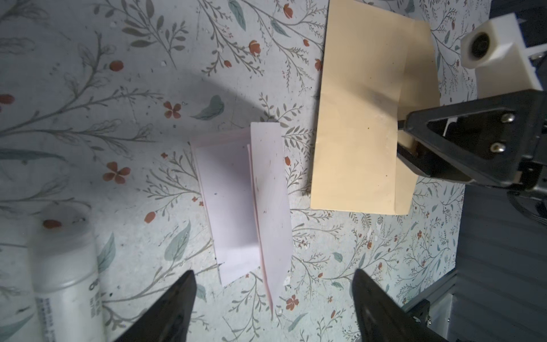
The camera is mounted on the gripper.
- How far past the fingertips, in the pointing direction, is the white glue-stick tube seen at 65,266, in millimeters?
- Approximately 12 millimeters.
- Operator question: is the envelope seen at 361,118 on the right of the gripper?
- Yes.
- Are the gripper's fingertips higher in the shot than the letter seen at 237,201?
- No.
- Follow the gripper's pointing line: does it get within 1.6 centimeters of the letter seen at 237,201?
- No.
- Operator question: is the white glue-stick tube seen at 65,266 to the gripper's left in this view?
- Yes.
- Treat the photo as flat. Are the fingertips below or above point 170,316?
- Above.
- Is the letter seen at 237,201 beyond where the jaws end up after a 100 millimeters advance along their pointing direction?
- No.
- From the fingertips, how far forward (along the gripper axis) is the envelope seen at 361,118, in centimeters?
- About 15.5 centimeters.
